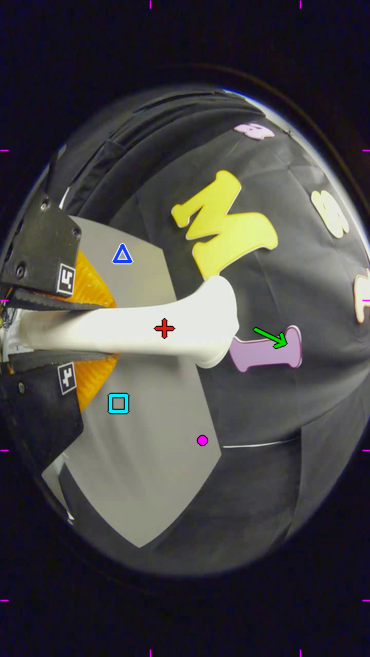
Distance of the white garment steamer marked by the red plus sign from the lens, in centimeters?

The depth is 13.4 centimeters.

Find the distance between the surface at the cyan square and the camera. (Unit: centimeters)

It's about 16.8 centimeters away.

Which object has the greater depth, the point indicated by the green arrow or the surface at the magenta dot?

The point indicated by the green arrow lies farther out.

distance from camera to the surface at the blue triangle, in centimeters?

Somewhere near 24.5 centimeters.

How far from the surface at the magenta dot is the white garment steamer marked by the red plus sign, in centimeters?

approx 26.5 centimeters

